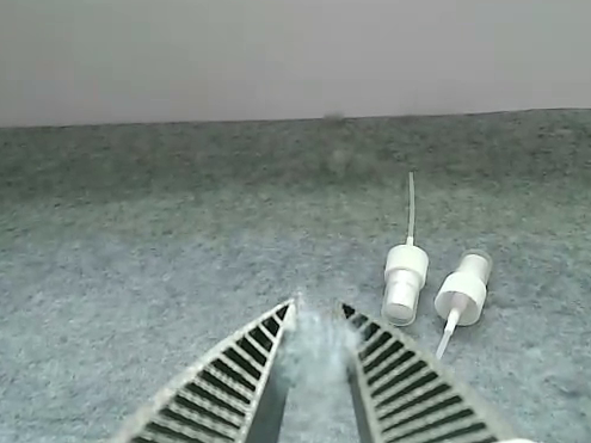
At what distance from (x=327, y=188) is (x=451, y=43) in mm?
155

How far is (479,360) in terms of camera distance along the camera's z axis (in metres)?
0.253

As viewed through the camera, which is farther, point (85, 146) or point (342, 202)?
point (85, 146)

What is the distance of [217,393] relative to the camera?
9.8 centimetres

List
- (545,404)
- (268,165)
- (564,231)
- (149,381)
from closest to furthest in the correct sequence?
(545,404), (149,381), (564,231), (268,165)

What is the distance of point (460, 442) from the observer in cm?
8.1

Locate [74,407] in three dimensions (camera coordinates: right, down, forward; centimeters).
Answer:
(-10.2, 8.6, 25.5)

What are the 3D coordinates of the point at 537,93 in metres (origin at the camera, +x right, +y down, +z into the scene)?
(0.197, -0.104, 0.433)

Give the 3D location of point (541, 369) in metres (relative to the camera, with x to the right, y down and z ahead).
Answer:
(0.114, 0.069, 0.245)

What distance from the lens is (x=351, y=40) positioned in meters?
0.423

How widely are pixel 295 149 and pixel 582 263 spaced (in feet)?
0.725

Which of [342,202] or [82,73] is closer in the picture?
[342,202]

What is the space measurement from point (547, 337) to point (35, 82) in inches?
17.57

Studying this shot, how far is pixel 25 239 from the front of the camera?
365 mm

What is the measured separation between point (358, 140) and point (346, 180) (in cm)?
5.8

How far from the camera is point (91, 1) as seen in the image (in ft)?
1.411

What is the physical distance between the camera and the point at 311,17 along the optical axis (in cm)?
41.7

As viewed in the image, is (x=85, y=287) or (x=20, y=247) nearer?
(x=85, y=287)

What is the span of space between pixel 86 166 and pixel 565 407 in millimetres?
369

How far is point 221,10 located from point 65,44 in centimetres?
13.6

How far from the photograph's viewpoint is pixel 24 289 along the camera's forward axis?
0.325 m

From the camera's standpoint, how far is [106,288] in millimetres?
319

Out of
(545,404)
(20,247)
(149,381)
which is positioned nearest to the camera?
(545,404)
